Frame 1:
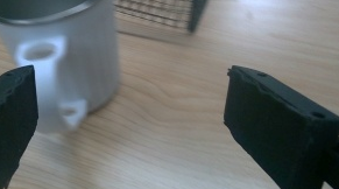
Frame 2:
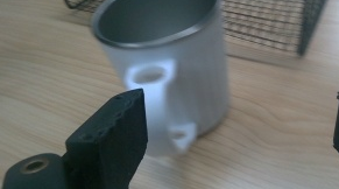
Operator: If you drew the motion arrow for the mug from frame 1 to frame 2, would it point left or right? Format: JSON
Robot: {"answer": "right"}
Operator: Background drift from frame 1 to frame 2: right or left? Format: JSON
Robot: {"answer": "right"}
